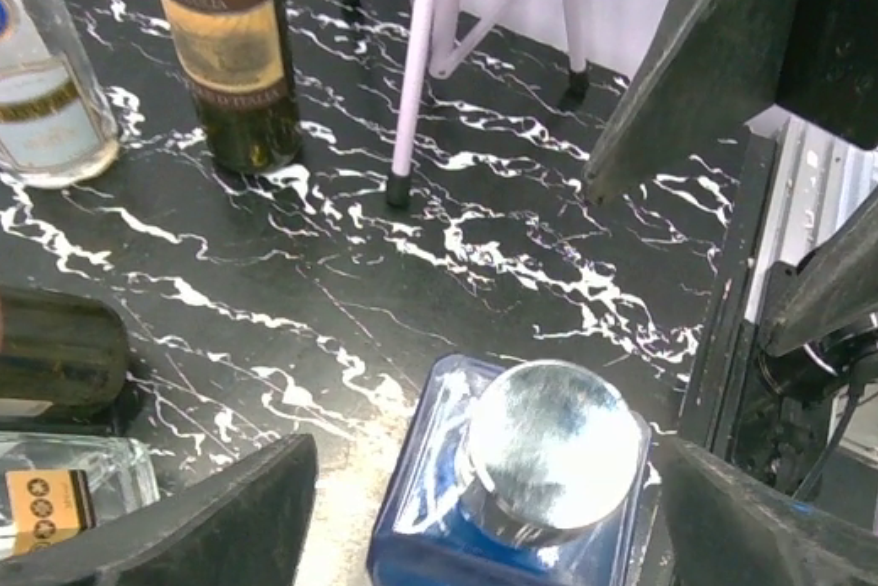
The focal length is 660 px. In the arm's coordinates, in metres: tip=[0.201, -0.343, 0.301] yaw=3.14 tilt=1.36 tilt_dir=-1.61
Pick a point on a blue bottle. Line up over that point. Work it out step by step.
Blue bottle: pixel (505, 493)
Going straight down, the gripper lands at: (487, 452)
Gap right in the image ≈ 0.000 m
Gap up in the image ≈ -0.016 m
Image right, in the arm's axes = (cos(yaw), sin(yaw)) = (cos(3.14), sin(3.14)) = (-1.000, 0.002)
Image up, in the arm's axes = (-sin(yaw), cos(yaw)) = (-0.002, -1.000)
Move = gap right * image right + gap up * image up = 0.000 * (-1.000, 0.002) + (-0.016) * (-0.002, -1.000) = (0.000, 0.016) m
New position = tip + move = (0.201, -0.343) + (0.000, 0.016) = (0.201, -0.327) m
Distance to move = sqrt(0.000^2 + 0.016^2) = 0.016 m
Lined up before moving (within 0.02 m)? 0.016 < 0.02, so yes
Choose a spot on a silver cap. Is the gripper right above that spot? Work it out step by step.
Silver cap: pixel (554, 438)
Going straight down, the gripper lands at: (487, 452)
Gap right in the image ≈ 0.009 m
Gap up in the image ≈ -0.006 m, ignoring height (the point only appears above the landing spot because of the viewpoint)
Image right, in the arm's axes = (cos(yaw), sin(yaw)) = (cos(3.14), sin(3.14)) = (-1.000, 0.002)
Image up, in the arm's axes = (-sin(yaw), cos(yaw)) = (-0.002, -1.000)
Move = gap right * image right + gap up * image up = 0.009 * (-1.000, 0.002) + (-0.006) * (-0.002, -1.000) = (-0.009, 0.006) m
New position = tip + move = (0.201, -0.343) + (-0.009, 0.006) = (0.192, -0.337) m
Distance to move = sqrt((-0.009)^2 + 0.006^2) = 0.011 m
Lined up (within 0.02 m)? 0.011 < 0.02, so yes
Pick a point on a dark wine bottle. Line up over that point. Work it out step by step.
Dark wine bottle: pixel (48, 353)
Going straight down, the gripper lands at: (487, 452)
Gap right in the image ≈ -0.205 m
Gap up in the image ≈ 0.118 m
Image right, in the arm's axes = (cos(yaw), sin(yaw)) = (cos(3.14), sin(3.14)) = (-1.000, 0.002)
Image up, in the arm's axes = (-sin(yaw), cos(yaw)) = (-0.002, -1.000)
Move = gap right * image right + gap up * image up = -0.205 * (-1.000, 0.002) + 0.118 * (-0.002, -1.000) = (0.205, -0.118) m
New position = tip + move = (0.201, -0.343) + (0.205, -0.118) = (0.406, -0.461) m
Distance to move = sqrt(0.205^2 + (-0.118)^2) = 0.237 m
Lined up before moving (within 0.02 m)? 0.237 >= 0.02, so no
